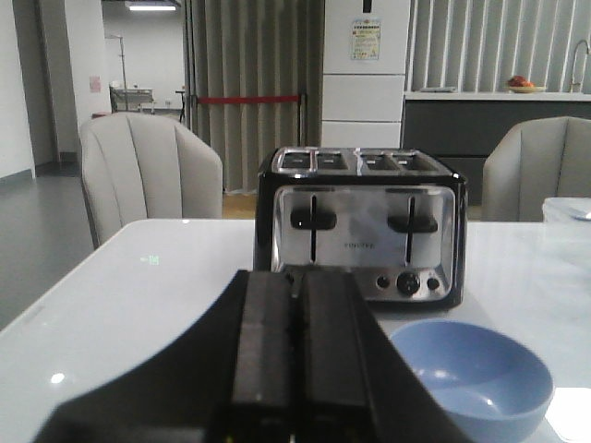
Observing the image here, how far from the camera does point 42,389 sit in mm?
424

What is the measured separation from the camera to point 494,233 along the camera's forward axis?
87.7cm

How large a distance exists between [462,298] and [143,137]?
123.8 centimetres

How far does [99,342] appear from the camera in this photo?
501mm

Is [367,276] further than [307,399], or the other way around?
[367,276]

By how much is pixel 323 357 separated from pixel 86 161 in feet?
4.59

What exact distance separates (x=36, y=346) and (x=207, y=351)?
0.51 m

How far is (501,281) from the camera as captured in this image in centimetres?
66.8

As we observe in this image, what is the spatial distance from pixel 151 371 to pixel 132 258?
70.5 cm

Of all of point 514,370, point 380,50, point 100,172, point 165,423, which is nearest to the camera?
point 165,423

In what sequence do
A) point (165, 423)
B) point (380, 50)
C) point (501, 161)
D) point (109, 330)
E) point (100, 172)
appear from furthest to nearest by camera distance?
1. point (380, 50)
2. point (501, 161)
3. point (100, 172)
4. point (109, 330)
5. point (165, 423)

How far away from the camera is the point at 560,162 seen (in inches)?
64.15

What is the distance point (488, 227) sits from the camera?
908mm

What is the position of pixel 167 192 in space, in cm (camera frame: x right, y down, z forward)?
(-44.8, -2.9, 158.1)

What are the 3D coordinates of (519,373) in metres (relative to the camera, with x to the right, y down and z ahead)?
(0.195, 0.151, 0.399)

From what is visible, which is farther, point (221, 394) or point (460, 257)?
point (460, 257)

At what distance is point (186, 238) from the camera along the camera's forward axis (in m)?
0.83

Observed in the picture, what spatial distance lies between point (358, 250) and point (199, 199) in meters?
1.16

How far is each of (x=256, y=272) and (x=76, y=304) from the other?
559 millimetres

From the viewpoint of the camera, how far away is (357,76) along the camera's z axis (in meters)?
3.27

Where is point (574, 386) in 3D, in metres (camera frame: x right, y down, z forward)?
(0.270, 0.180, 0.442)

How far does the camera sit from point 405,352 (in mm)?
426

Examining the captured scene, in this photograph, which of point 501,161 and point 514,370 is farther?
point 501,161
